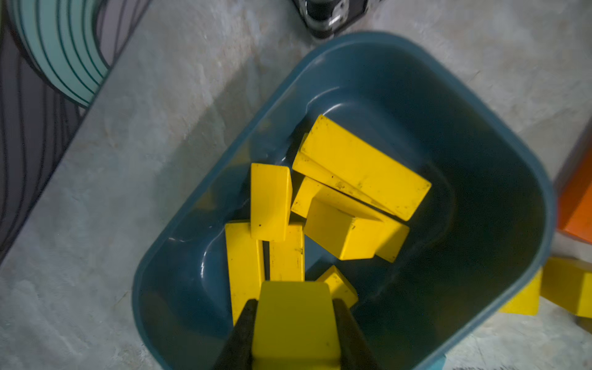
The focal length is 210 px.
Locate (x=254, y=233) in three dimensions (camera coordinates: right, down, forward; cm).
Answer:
(-3.1, 3.6, 16.9)

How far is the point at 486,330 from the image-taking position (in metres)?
0.17

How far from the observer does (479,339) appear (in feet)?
0.58

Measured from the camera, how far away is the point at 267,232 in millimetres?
168

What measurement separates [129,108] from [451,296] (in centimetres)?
30.7

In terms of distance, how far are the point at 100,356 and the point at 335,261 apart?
285 millimetres

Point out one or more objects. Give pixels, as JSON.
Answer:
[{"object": "yellow block", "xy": [295, 326]}]

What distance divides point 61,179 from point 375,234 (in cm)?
32.7

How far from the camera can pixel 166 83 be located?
0.659 ft

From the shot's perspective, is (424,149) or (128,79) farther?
(128,79)

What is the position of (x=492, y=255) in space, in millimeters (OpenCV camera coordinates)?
(121, 39, 126)

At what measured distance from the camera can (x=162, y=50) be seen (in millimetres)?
199

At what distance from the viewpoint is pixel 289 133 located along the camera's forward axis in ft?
0.56

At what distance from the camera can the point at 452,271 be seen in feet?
0.46

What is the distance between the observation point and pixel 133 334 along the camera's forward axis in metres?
0.23

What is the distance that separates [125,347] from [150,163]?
0.634 ft

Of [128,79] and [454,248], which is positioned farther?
[128,79]

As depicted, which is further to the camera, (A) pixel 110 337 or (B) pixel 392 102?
(A) pixel 110 337
